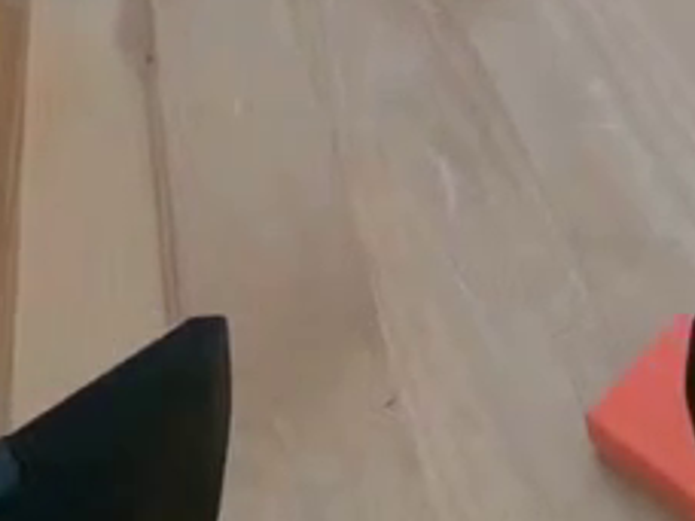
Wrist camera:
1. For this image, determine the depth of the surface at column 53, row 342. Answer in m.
Depth: 0.256 m.
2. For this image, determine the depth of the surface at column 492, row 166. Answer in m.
Depth: 0.247 m.
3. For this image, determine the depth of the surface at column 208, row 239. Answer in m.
Depth: 0.260 m.
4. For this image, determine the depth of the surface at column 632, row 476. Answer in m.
Depth: 0.189 m.
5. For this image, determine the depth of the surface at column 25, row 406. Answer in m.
Depth: 0.246 m.
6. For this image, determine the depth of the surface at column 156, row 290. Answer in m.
Depth: 0.256 m.
